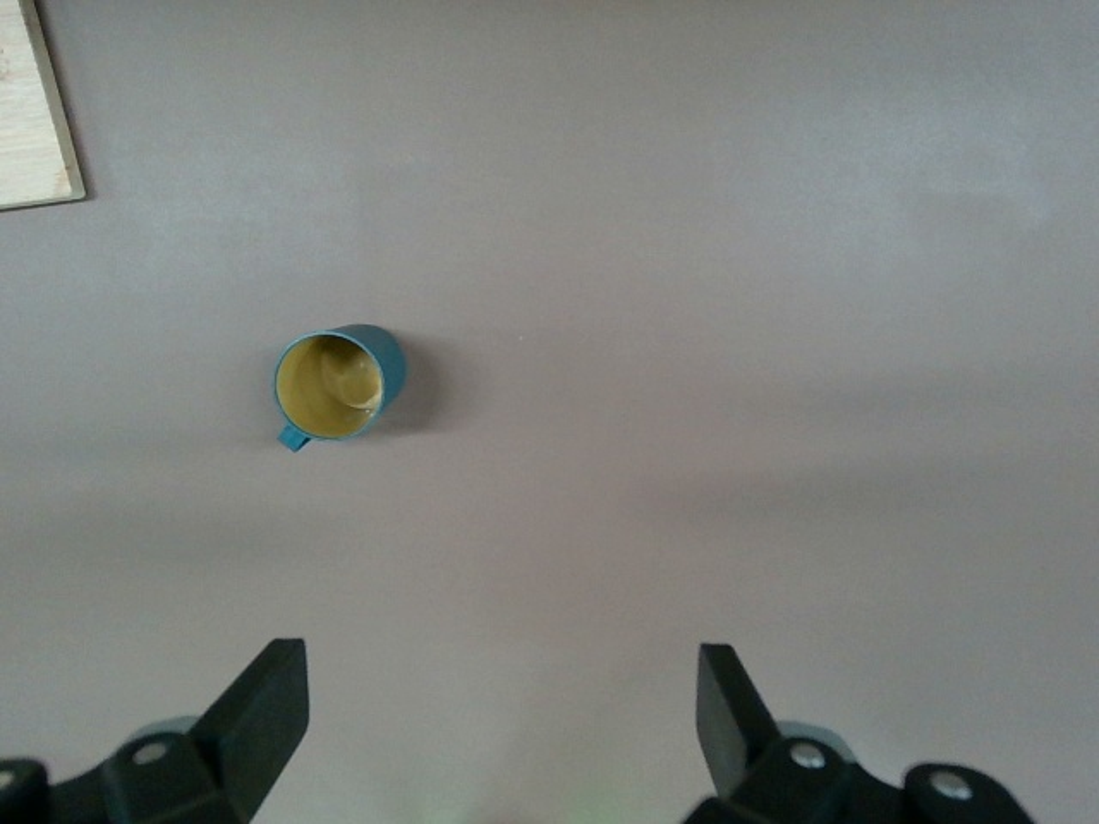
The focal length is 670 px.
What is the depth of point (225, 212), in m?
0.55
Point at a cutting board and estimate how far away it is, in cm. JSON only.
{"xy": [40, 172], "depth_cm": 52.6}
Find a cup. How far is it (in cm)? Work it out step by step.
Position in the image: (337, 376)
Edge pixels: (276, 398), (406, 366)
Size in pixels = √((406 - 276)² + (398 - 366)²) = 134 px
Actual size ≈ 10.8 cm
Distance from the camera = focal length × actual size / size in pixels = 670 × 10.8 / 134 = 54.0 cm
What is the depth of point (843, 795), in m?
0.10
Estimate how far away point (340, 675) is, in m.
0.64
